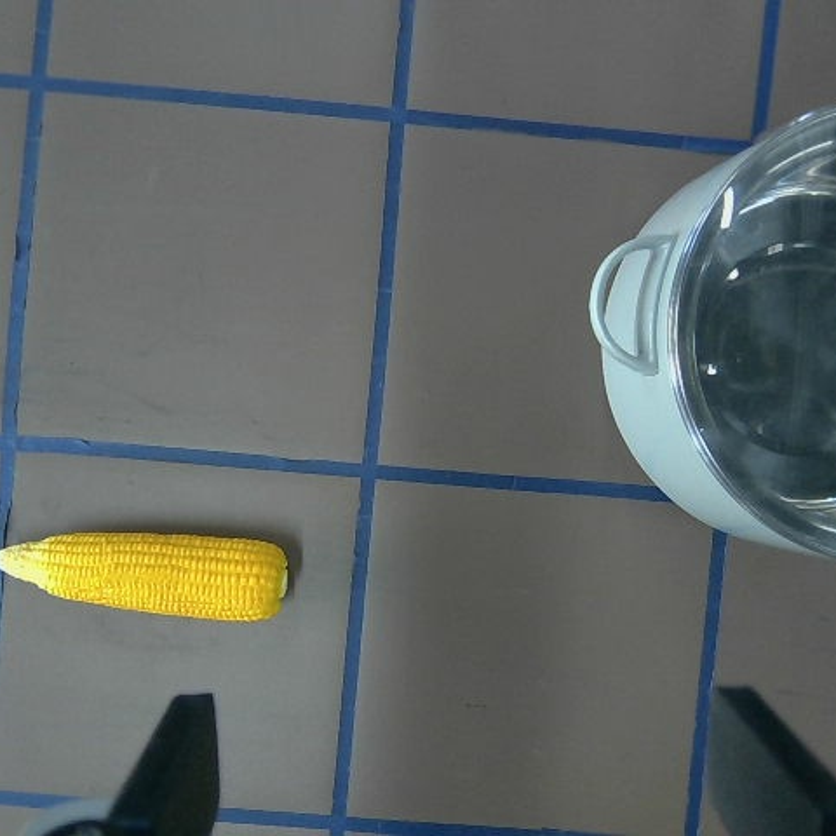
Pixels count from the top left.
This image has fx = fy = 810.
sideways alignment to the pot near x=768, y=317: Right by 221 mm.
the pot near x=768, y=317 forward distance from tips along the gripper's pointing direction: 351 mm.
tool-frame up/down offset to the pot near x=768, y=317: Up by 85 mm.
